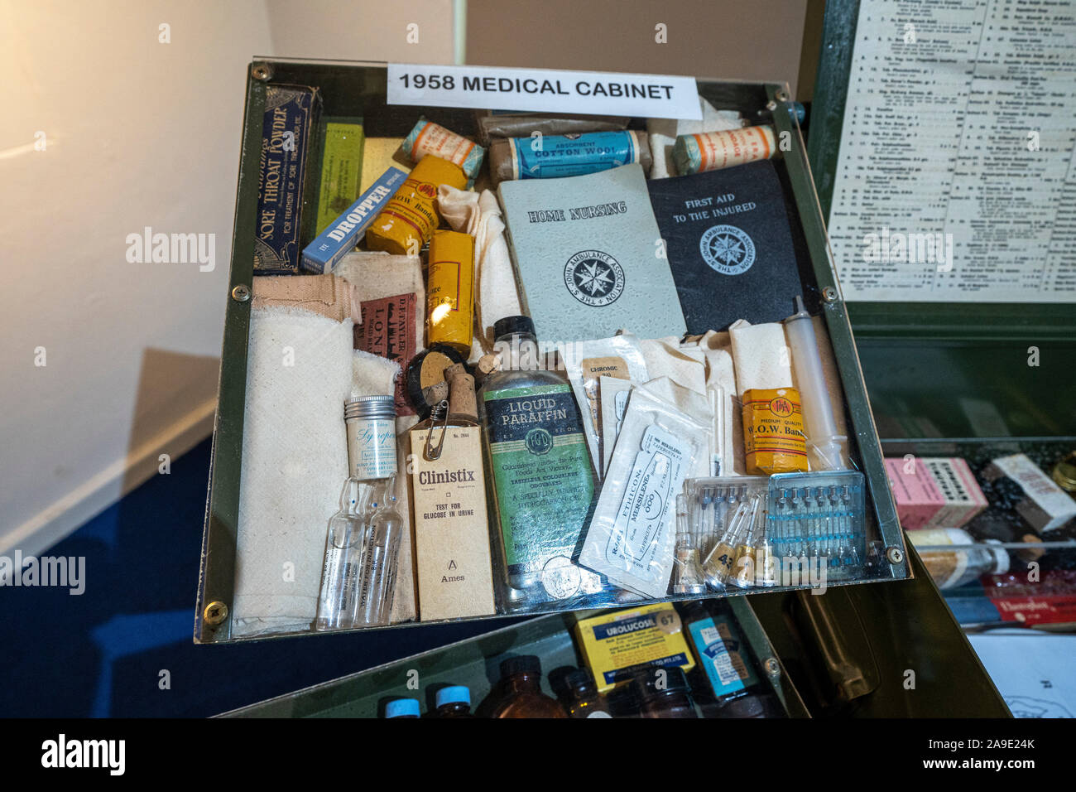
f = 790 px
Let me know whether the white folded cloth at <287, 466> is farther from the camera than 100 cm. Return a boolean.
false
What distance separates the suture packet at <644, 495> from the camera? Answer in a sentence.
Relative to the camera, the suture packet at <644, 495> sits at a depth of 52 cm.
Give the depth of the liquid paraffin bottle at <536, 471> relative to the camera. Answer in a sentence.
In this image, the depth of the liquid paraffin bottle at <536, 471> is roughly 51 cm.
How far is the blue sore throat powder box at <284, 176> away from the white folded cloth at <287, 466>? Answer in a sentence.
Between the blue sore throat powder box at <284, 176> and the white folded cloth at <287, 466>, the distance is 22 cm.
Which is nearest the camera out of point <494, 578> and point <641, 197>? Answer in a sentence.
Between point <641, 197> and point <494, 578>, the nearer to the camera turns out to be point <494, 578>.
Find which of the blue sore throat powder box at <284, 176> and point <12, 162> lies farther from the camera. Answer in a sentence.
In terms of distance to the camera, between the blue sore throat powder box at <284, 176> and point <12, 162> the larger belongs to point <12, 162>.
